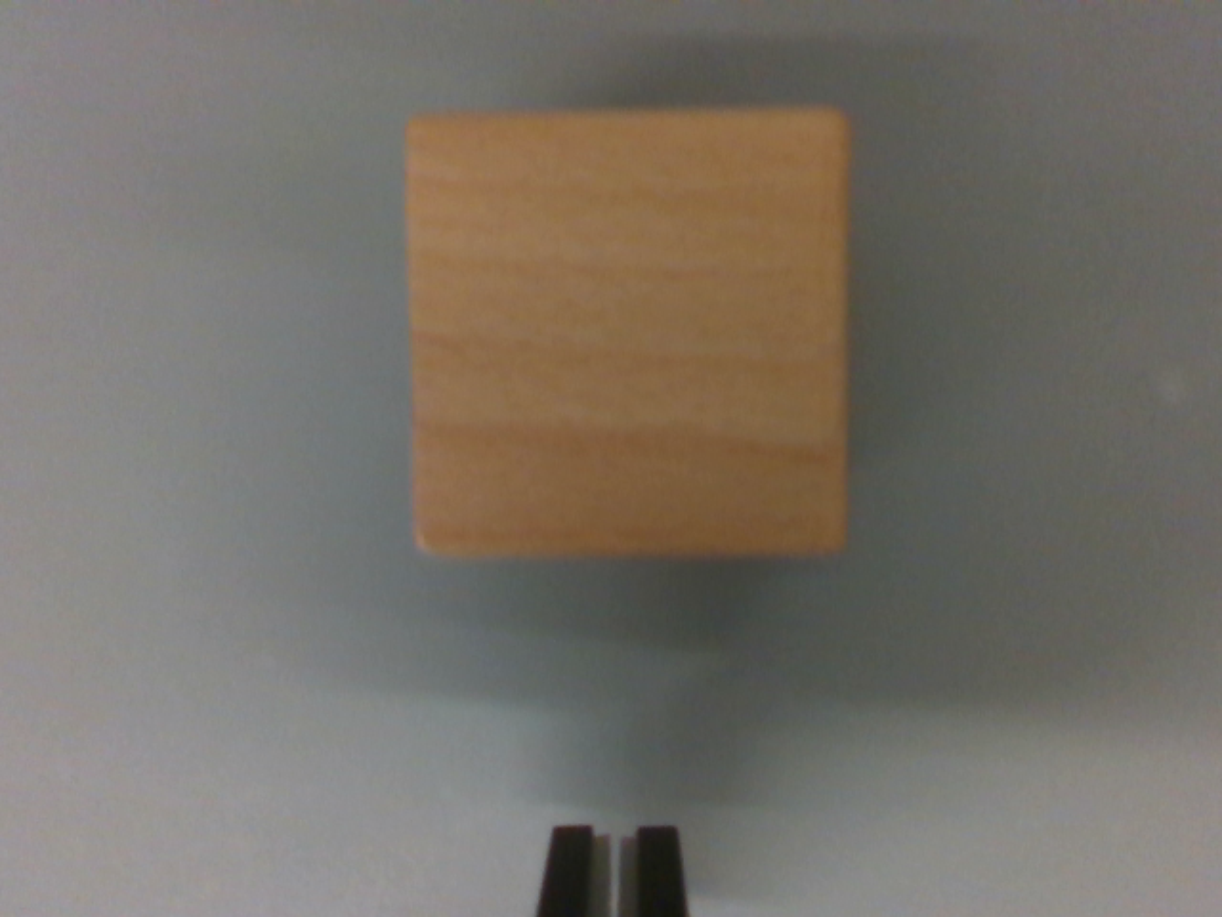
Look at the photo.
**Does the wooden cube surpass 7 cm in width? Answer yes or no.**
No.

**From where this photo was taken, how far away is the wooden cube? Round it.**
12 cm.

